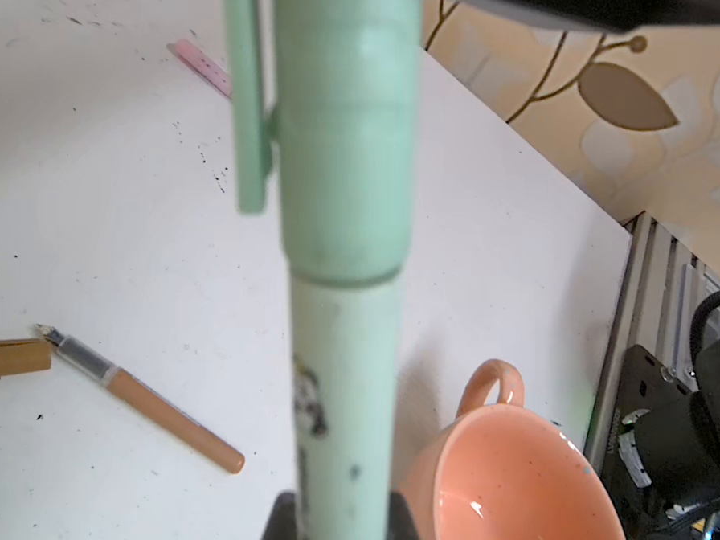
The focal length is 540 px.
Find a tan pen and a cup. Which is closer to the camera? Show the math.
Tan pen: pixel (77, 353), depth: about 27.7 cm
Cup: pixel (516, 521), depth: about 31.5 cm
Comparison: 27.7 < 31.5
Answer: tan pen
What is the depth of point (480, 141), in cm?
56.6
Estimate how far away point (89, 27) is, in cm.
41.3
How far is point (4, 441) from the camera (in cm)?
24.9
